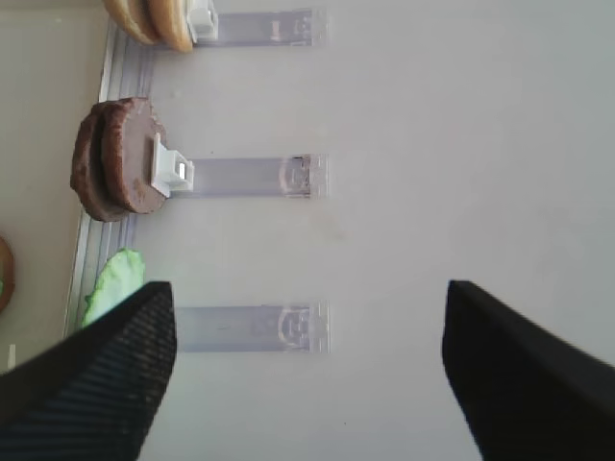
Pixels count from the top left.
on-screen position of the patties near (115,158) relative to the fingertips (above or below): Above.
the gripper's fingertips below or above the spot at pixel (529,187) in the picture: Below.
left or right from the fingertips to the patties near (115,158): Left.
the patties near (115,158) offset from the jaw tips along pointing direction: 20 centimetres.
